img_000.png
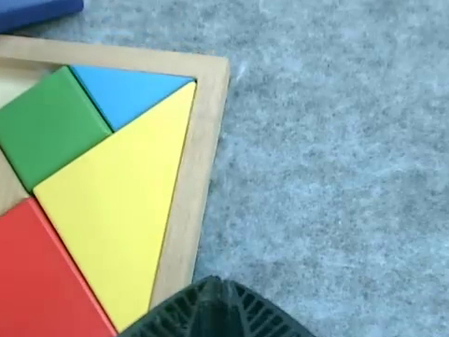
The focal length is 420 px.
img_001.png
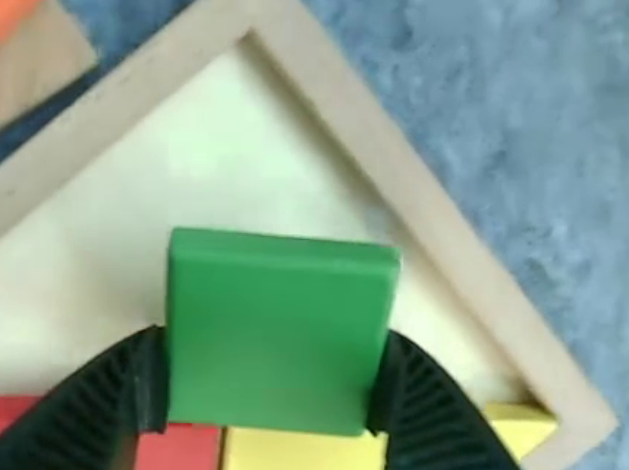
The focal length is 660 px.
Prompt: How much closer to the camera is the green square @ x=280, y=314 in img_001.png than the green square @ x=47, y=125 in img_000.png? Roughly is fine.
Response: 43 mm

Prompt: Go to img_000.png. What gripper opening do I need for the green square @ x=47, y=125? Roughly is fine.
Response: 35 mm

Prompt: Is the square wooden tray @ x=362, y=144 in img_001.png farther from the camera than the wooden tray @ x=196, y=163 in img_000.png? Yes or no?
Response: no

